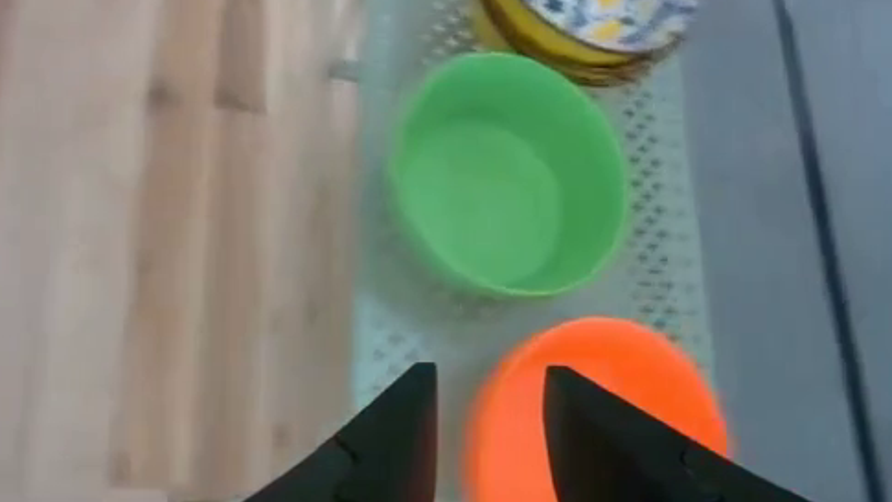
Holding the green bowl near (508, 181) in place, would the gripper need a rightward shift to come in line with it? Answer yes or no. yes
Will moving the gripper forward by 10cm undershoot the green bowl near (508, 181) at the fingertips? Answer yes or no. yes
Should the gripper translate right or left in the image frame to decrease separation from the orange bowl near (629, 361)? right
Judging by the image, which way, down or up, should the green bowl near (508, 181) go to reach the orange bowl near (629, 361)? down
